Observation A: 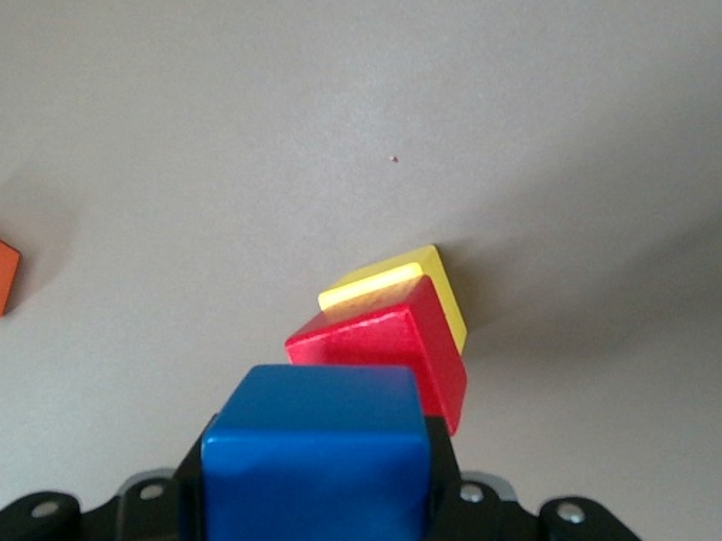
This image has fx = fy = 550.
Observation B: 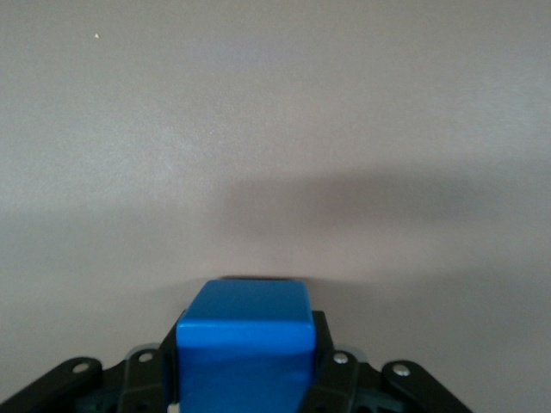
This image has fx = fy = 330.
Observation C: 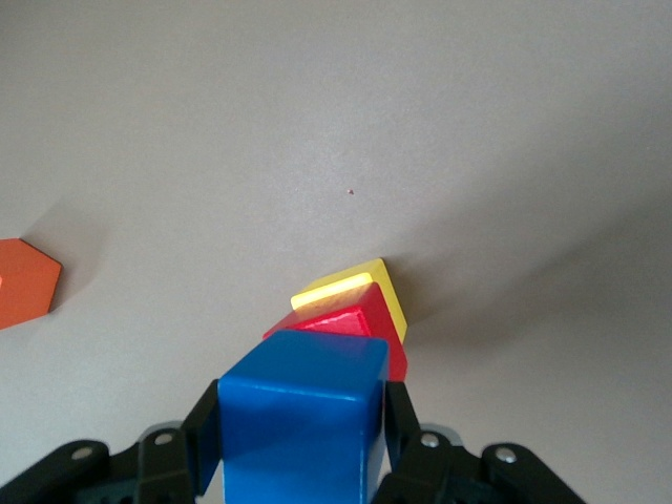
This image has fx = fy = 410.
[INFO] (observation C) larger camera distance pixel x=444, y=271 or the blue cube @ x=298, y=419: Pixel x=444, y=271
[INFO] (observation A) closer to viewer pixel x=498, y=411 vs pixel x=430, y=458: Pixel x=430, y=458
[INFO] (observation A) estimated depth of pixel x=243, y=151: 29 centimeters
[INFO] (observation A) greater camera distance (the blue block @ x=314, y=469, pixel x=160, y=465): Pixel x=160, y=465
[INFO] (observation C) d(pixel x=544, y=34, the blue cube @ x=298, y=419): 23 centimeters
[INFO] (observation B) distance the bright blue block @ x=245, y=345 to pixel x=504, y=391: 15 centimeters
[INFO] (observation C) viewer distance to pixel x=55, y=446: 36 centimeters
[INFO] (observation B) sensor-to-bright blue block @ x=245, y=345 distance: 12 centimeters
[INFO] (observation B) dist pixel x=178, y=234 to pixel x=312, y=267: 7 centimeters
